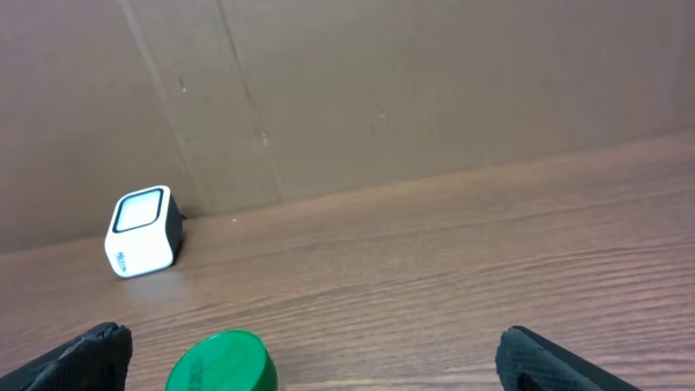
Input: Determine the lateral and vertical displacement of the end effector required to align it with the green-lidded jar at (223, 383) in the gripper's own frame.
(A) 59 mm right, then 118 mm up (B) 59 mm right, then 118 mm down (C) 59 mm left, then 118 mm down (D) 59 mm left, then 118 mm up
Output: (C) 59 mm left, then 118 mm down
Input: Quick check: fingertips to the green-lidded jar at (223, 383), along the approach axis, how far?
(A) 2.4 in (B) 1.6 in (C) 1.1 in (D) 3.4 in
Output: (D) 3.4 in
